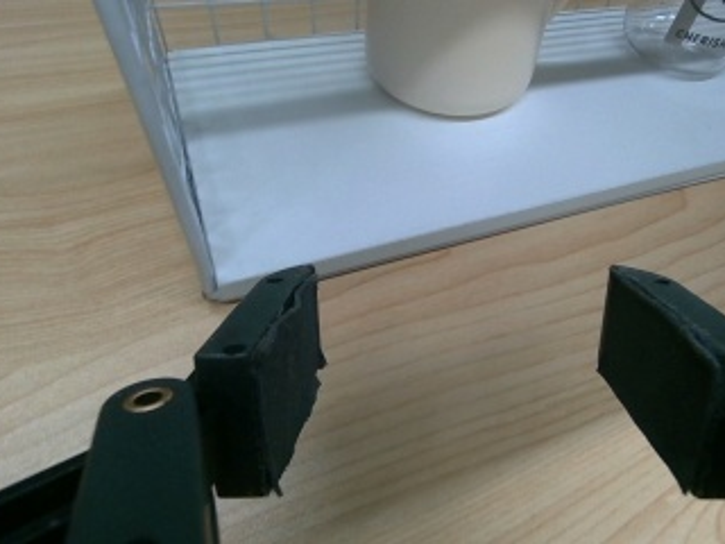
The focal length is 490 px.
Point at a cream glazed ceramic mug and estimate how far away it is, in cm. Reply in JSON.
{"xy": [449, 48], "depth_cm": 20.5}
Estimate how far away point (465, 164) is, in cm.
21.6
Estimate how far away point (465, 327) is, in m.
0.18
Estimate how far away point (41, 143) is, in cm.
21.6
